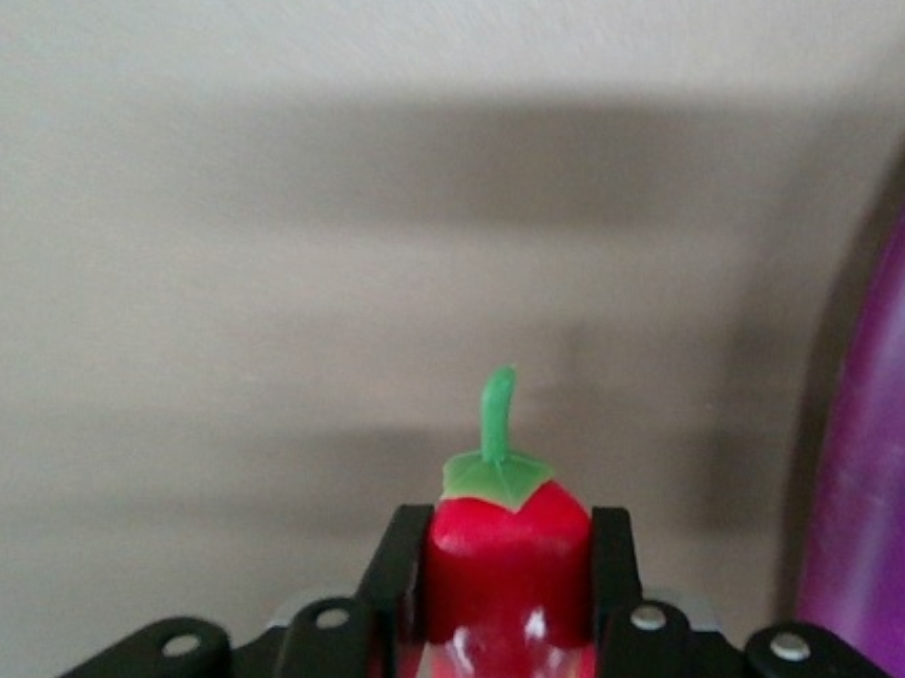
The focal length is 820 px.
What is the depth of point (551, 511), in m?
0.144
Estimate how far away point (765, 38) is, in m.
0.181
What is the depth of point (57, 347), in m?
0.194
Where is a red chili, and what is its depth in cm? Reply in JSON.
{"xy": [509, 536], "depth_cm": 13.9}
